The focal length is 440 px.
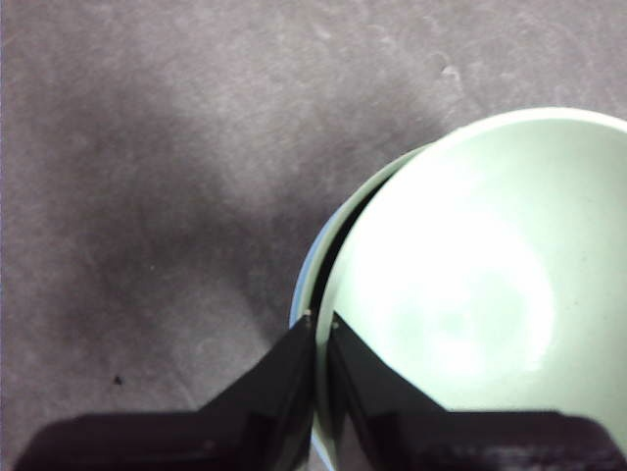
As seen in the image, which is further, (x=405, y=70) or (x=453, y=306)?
(x=405, y=70)

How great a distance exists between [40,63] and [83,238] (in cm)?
8.9

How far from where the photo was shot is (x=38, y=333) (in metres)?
0.184

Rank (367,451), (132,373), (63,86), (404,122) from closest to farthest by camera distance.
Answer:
(367,451) < (132,373) < (63,86) < (404,122)

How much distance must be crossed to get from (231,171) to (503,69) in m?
0.180

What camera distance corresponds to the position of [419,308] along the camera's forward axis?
0.534 feet

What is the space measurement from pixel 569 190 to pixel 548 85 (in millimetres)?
163

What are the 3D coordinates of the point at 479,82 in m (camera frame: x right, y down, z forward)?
(0.095, -0.092, 0.268)

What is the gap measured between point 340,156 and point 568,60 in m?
0.173

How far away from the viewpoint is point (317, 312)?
0.130 metres

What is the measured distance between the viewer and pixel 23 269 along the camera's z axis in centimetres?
18.9

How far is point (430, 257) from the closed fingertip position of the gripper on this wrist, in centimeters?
5.2

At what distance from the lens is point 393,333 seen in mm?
159

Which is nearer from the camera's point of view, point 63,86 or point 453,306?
point 453,306

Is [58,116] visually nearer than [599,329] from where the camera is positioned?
No

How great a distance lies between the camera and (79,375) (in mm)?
184

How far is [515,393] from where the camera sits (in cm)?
16.4

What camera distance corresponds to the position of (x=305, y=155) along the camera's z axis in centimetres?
23.2

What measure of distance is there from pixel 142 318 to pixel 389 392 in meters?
0.143

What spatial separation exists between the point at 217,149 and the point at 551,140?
0.150 m

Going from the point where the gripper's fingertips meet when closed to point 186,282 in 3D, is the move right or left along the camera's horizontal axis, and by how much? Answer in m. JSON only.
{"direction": "left", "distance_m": 0.061}

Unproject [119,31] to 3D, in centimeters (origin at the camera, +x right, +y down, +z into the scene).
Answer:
(-10.1, -10.3, 22.5)

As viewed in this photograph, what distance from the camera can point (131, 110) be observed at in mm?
216

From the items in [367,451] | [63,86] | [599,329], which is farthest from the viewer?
[63,86]

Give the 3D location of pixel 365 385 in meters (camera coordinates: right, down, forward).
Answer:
(0.009, 0.029, 0.088)

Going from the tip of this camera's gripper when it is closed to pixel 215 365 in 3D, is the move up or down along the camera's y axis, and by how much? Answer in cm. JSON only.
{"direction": "down", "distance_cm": 3.0}

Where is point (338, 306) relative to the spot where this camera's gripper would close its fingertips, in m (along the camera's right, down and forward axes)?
(0.006, -0.005, 0.007)
